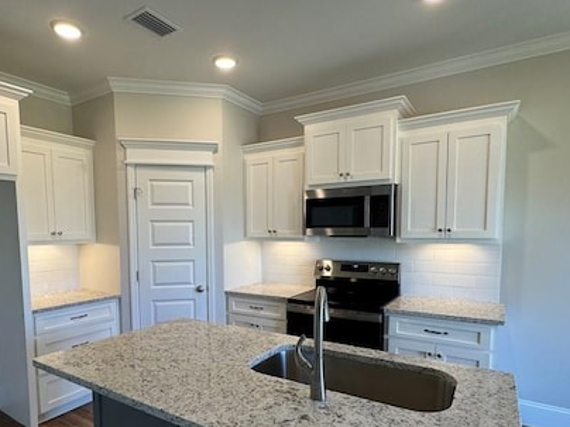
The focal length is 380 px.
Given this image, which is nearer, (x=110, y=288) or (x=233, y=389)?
(x=233, y=389)

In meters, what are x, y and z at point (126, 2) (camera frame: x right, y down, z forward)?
(-0.94, -1.22, 2.30)

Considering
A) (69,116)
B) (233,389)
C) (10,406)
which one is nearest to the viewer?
(233,389)

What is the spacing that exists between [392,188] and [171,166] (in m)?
1.93

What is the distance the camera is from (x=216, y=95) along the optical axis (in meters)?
3.65

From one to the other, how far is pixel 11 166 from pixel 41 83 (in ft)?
3.86

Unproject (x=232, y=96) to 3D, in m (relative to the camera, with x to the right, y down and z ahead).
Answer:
(-0.53, -1.10, 3.78)

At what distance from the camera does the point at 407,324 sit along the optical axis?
2861 millimetres

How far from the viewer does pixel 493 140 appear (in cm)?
288

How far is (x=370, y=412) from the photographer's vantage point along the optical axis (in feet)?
3.98

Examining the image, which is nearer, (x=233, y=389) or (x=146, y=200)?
(x=233, y=389)

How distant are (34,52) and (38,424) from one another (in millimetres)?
2844

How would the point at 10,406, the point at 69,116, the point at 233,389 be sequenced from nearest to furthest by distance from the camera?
1. the point at 233,389
2. the point at 10,406
3. the point at 69,116

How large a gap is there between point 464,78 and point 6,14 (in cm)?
328

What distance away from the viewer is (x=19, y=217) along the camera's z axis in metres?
2.63

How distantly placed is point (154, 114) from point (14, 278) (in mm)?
1820

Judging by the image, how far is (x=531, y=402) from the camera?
297 centimetres

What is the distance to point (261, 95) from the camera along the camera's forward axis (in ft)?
12.9

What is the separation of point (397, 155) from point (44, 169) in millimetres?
2899

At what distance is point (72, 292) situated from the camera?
3419 mm

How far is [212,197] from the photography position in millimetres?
3582

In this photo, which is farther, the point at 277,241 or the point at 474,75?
the point at 277,241

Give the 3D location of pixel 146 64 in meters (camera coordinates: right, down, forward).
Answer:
(-1.13, -1.18, 3.11)
